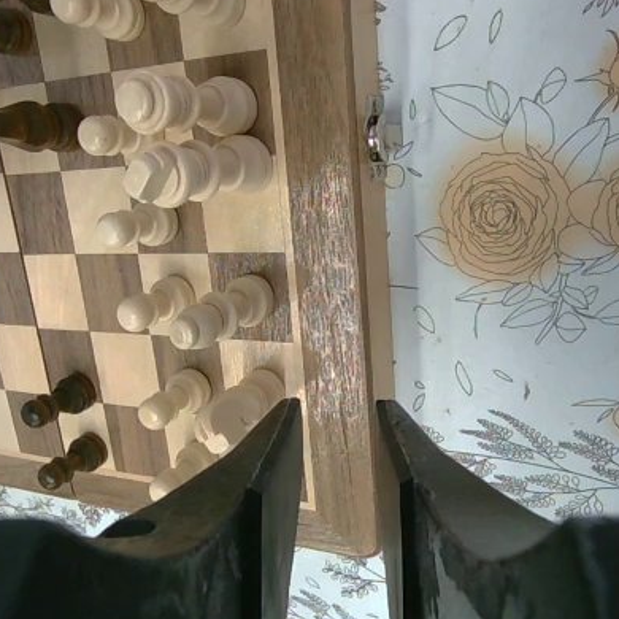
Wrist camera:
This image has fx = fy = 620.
direction to move the metal latch to reach the board at (15, 315), left or right: left
For the board at (15, 315) to get to the pale pawn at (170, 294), it must be dragged across the image to the right.
the on-screen vertical direction for getting the pale pawn to the metal latch is up
Vertical direction in the photo, the metal latch to the board at (15, 315): down.
